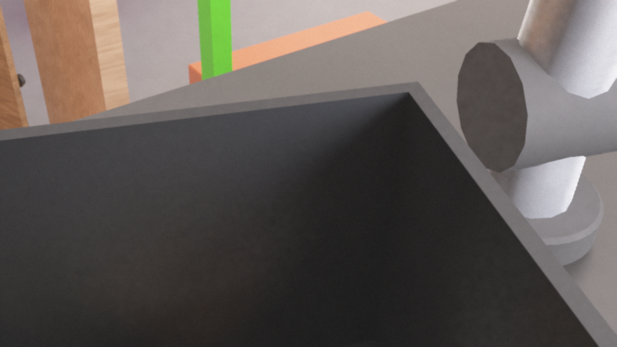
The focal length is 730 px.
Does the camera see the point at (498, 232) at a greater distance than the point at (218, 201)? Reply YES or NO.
NO
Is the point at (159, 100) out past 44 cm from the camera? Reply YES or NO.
YES
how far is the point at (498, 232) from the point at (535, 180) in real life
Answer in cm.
27.8
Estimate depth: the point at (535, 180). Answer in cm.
59.9
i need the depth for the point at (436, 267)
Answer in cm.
41.6
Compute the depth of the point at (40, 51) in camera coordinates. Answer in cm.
191.0
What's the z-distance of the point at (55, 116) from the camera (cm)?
201.8
